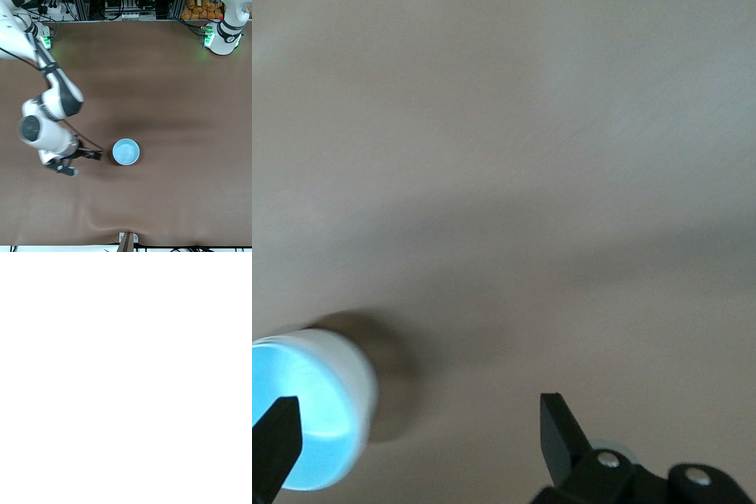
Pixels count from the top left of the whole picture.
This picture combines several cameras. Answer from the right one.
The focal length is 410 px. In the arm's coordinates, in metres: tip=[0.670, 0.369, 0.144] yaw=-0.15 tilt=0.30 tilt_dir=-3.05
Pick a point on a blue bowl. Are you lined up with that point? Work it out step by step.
Blue bowl: at (322, 394)
Going straight down, the gripper lands at: (488, 295)
Gap right in the picture ≈ -0.134 m
Gap up in the picture ≈ -0.087 m
Picture right, in the arm's axes = (cos(yaw), sin(yaw)) = (cos(-0.15), sin(-0.15)) = (0.989, -0.149)
Picture up, in the arm's axes = (-sin(yaw), cos(yaw)) = (0.149, 0.989)
Move = gap right × picture right + gap up × picture up = -0.134 × (0.989, -0.149) + (-0.087) × (0.149, 0.989) = (-0.145, -0.066) m
Goal = tip + move = (0.670, 0.369) + (-0.145, -0.066) = (0.525, 0.303) m
Length of the move = √((-0.145)² + (-0.066)²) = 0.159 m
Lined up (within 0.02 m)? 0.159 ≥ 0.02, so no
